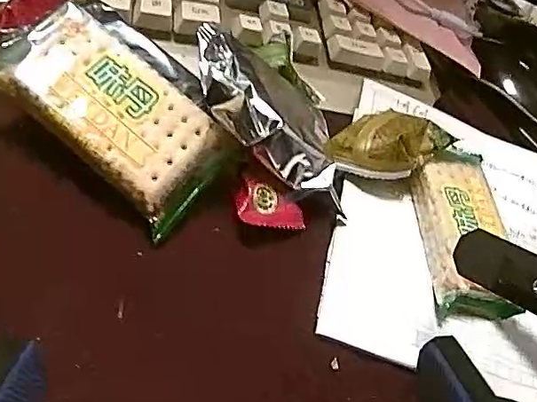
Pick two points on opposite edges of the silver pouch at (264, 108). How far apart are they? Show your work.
Real span ≈ 8.7 cm
Edge pixels: (197, 40), (331, 177)
Span in the image = √((331 − 197)² + (177 − 40)²) = 192 px
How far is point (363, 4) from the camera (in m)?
0.337
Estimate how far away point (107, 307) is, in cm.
19.8
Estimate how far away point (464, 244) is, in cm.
18.4
